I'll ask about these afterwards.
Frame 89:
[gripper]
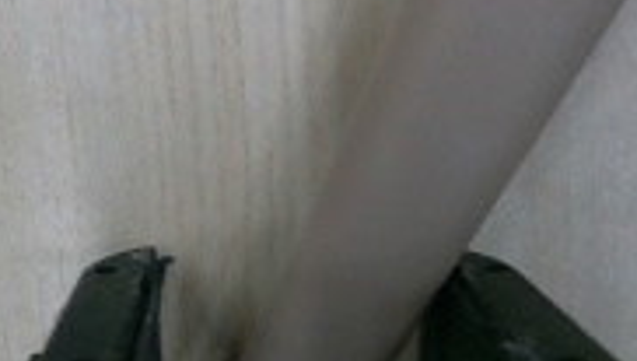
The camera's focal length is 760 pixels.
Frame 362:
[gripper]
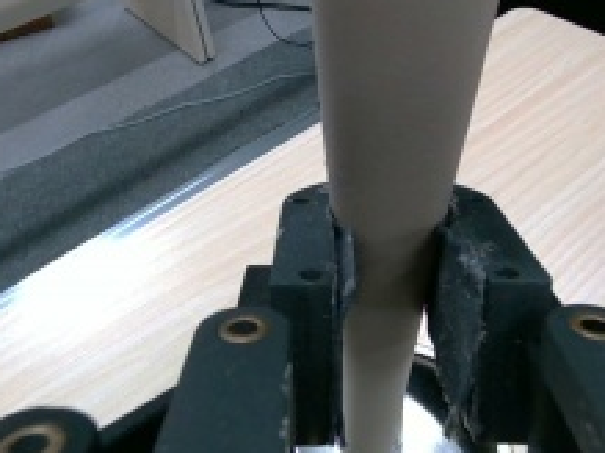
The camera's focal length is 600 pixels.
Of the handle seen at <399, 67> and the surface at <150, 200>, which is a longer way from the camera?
the surface at <150, 200>
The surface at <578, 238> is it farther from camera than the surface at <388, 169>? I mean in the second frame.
yes
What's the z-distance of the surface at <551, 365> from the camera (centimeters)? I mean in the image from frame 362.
7.0 cm
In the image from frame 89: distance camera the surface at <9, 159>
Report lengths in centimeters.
11.7 cm
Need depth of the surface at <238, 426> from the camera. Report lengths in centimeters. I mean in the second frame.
5.8 cm
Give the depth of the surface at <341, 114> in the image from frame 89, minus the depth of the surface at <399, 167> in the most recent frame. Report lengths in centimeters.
3.7 cm
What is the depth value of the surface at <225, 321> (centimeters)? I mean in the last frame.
7.5 cm
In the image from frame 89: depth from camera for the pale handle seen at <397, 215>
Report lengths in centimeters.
10.5 cm
